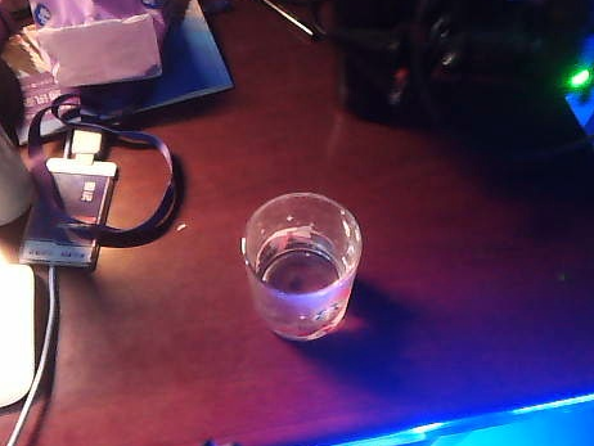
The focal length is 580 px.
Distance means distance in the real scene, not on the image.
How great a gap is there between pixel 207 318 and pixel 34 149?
234 mm

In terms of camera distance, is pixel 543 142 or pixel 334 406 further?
pixel 543 142

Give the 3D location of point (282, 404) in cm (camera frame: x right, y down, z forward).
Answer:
(-1.1, 13.1, 42.4)

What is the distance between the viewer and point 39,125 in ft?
1.775

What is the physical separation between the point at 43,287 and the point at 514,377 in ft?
1.210

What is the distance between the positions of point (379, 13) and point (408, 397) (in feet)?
0.971

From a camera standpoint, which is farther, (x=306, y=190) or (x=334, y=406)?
(x=306, y=190)

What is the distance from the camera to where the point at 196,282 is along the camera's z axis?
47.0 cm

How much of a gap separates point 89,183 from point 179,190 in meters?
0.080

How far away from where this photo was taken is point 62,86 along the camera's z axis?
1.827 ft

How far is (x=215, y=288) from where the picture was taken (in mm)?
468

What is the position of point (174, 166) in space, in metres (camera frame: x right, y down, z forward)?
(-0.112, -0.052, 0.527)

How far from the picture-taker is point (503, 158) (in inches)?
21.08

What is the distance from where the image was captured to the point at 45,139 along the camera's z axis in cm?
54.1

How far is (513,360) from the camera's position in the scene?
442 millimetres

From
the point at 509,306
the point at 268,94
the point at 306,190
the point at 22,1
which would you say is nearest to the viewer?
the point at 509,306

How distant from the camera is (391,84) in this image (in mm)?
481

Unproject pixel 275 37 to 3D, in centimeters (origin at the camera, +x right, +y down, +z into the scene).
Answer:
(-2.2, -19.4, 61.0)

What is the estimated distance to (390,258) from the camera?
483 millimetres

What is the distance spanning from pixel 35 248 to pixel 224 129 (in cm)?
19.8

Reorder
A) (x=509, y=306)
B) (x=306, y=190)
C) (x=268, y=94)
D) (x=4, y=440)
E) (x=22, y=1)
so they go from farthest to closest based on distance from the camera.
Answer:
(x=22, y=1) → (x=268, y=94) → (x=306, y=190) → (x=509, y=306) → (x=4, y=440)

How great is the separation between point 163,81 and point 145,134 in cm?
7.1

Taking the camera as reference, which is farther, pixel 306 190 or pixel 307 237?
pixel 306 190
